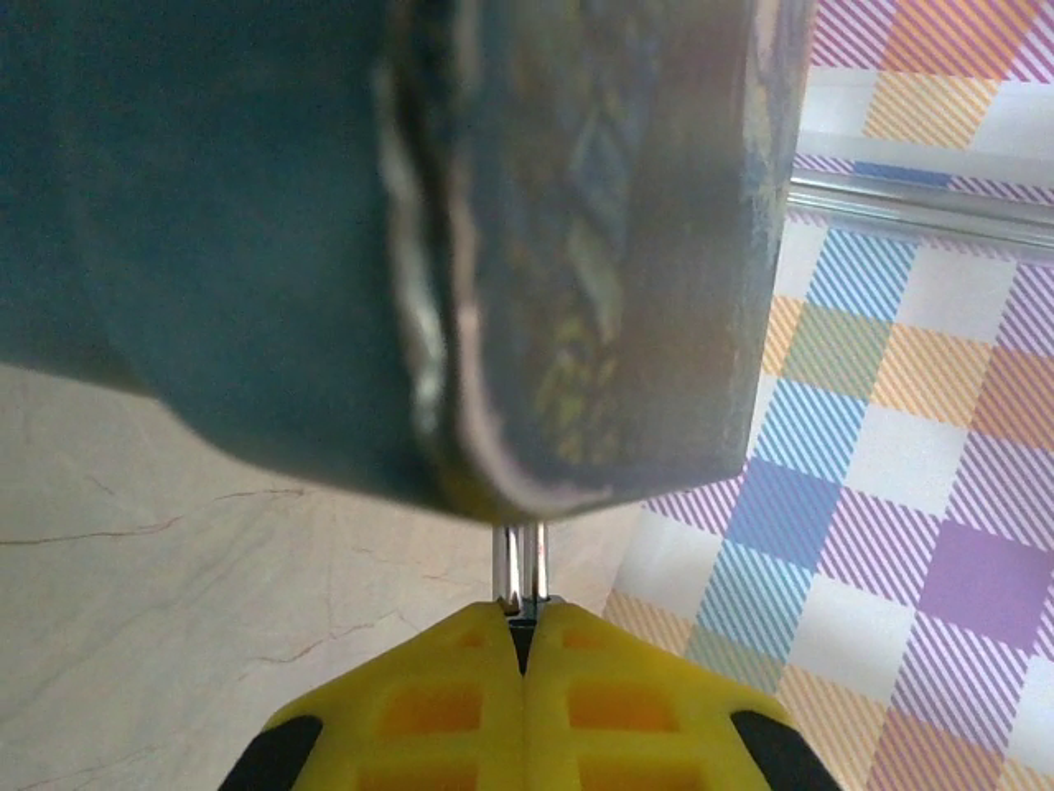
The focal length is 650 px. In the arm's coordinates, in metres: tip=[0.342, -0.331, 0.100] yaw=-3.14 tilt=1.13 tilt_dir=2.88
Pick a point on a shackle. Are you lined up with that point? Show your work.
Shackle: at (522, 571)
Where the gripper would land if lowered vertically: (147, 477)
Error right in the picture ~ 0.005 m
Error up in the picture ~ 0.009 m, after correcting for the viewing angle (in raw pixels, the point is below the landing spot)
Picture right, in the arm's axes = (cos(yaw), sin(yaw)) = (cos(-3.14), sin(-3.14)) = (-1.000, -0.002)
Picture up, in the arm's axes = (-sin(yaw), cos(yaw)) = (0.002, -1.000)
Move = error right * picture right + error up * picture up = 0.005 * (-1.000, -0.002) + 0.009 * (0.002, -1.000) = (-0.005, -0.009) m
Target = tip + move = (0.342, -0.331) + (-0.005, -0.009) = (0.337, -0.340) m
Distance to move = sqrt((-0.005)**2 + (-0.009)**2) = 0.010 m
Lined up (within 0.02 m)? 0.010 < 0.02, so yes
